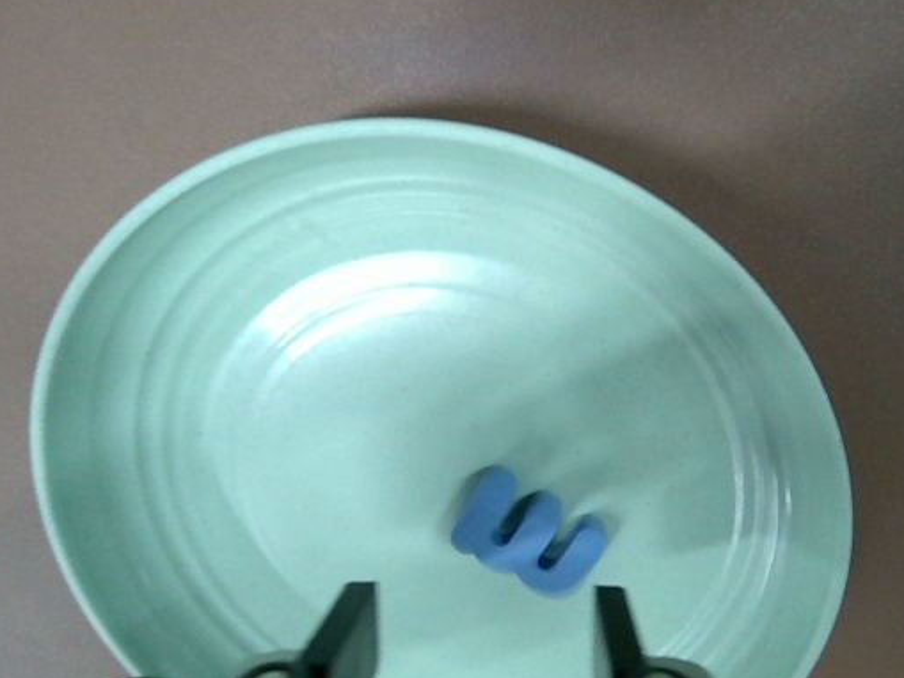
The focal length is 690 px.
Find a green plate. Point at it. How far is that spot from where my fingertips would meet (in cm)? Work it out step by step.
Where the fingertips would meet: pixel (484, 642), depth ≈ 16.4 cm
Green plate: pixel (309, 215), depth ≈ 15.8 cm
Ahead = object depth − fingertip depth = 15.8 − 16.4 = -0.6 cm
Right of the fingertips ≈ -4.0 cm
Down from the fingertips ≈ -10.0 cm
Distance = √(ahead² + right² + down²) = √((-0.6)² + (-4.0)² + (-10.0)²) = 10.8 cm
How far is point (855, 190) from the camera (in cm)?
15.1
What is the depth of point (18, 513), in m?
0.21
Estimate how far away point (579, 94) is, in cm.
15.0
